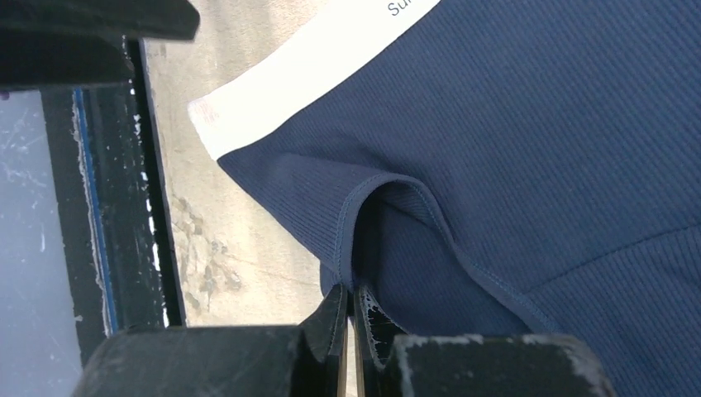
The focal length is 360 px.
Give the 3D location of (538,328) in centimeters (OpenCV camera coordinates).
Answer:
(7.2, 5.0, 14.1)

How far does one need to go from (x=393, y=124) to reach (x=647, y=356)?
13.2 cm

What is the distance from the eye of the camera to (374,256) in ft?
0.560

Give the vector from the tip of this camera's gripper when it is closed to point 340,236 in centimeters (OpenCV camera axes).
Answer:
(-0.4, -2.3, -0.5)

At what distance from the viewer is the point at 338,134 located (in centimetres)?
17.6

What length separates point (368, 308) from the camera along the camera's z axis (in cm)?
10.7

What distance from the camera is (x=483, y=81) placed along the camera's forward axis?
0.145 metres

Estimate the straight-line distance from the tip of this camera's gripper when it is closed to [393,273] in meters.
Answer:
0.031

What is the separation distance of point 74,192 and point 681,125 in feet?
1.211

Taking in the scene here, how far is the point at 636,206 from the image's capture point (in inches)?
5.02

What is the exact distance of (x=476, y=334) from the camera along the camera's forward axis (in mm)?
153

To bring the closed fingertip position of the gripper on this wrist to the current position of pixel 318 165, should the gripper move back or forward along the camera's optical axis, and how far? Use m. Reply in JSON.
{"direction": "forward", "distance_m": 0.023}

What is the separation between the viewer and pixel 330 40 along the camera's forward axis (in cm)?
17.8

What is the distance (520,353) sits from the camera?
32 millimetres

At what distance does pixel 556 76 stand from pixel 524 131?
0.074 feet

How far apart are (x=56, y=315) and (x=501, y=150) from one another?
1.245 feet

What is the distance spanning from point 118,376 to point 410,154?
14.3 cm

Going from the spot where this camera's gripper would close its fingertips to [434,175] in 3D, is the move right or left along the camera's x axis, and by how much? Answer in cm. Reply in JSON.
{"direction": "right", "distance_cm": 3.6}

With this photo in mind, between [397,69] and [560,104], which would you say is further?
[397,69]

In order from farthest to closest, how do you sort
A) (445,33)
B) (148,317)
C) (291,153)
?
1. (148,317)
2. (291,153)
3. (445,33)

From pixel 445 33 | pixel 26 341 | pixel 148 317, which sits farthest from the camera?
pixel 26 341

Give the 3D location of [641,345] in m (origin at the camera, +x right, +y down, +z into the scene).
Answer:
(0.104, 0.052, 0.129)

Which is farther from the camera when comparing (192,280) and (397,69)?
(192,280)

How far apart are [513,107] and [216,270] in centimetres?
19.3

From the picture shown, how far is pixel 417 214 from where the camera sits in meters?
0.161

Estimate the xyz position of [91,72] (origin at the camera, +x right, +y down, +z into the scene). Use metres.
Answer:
(-0.118, -0.058, 0.157)

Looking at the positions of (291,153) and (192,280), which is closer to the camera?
(291,153)
